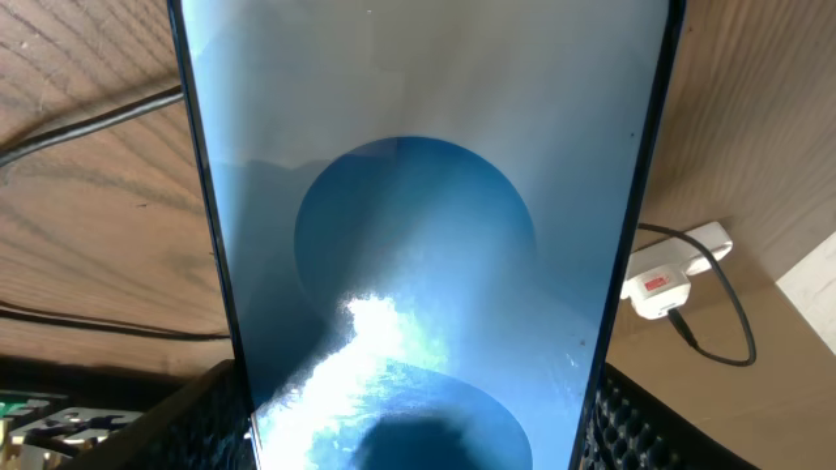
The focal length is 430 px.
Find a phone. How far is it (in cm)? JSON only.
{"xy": [425, 129], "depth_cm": 7.2}
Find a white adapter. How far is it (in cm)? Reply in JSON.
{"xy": [662, 263], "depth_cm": 39.8}
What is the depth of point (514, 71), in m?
0.069
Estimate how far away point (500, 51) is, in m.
0.068
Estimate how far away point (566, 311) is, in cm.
8.4
